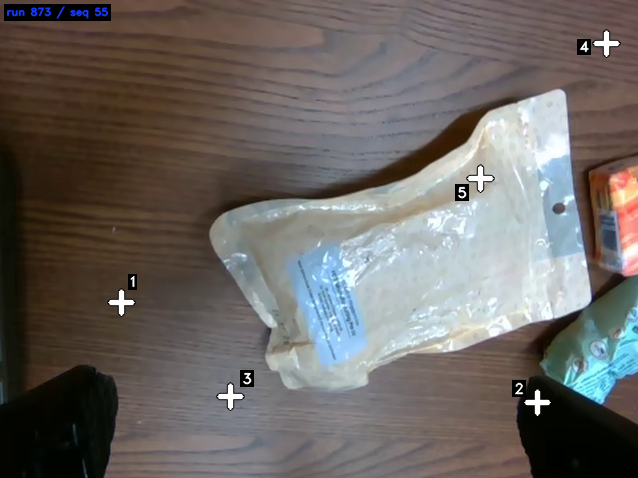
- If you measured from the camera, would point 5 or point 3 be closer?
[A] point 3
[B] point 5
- B
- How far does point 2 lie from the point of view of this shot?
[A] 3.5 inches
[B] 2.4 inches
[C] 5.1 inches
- A
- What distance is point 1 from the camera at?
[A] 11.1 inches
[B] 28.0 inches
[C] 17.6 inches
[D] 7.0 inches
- A
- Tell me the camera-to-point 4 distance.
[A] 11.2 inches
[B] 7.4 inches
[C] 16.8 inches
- A
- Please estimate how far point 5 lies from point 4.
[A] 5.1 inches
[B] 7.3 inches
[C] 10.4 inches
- A
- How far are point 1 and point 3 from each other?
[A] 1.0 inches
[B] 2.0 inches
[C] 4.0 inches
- C
